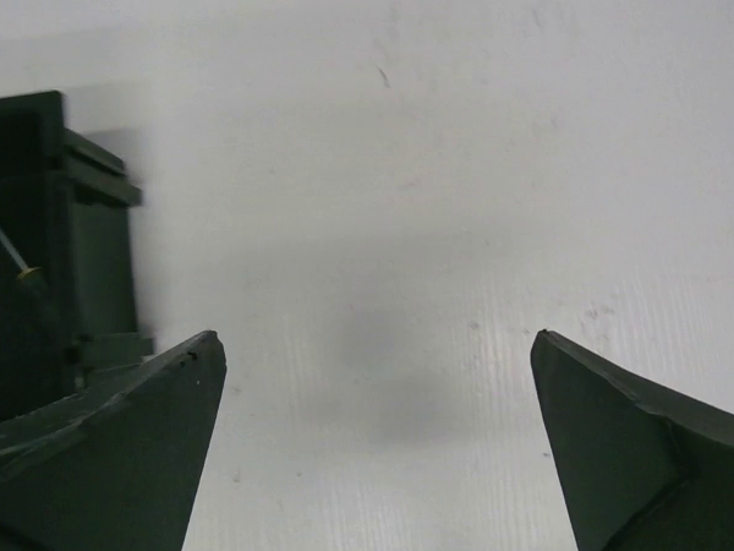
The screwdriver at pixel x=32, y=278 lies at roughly 316 mm from the camera.
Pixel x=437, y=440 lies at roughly 302 mm from the camera.
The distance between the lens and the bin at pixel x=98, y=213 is 282 mm.
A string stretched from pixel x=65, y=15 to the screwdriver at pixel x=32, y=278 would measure 165 mm.
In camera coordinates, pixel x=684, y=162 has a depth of 310 mm.
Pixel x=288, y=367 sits 309 mm from the camera.
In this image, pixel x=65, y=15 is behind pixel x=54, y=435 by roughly 254 mm.
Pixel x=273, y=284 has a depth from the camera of 314 mm.
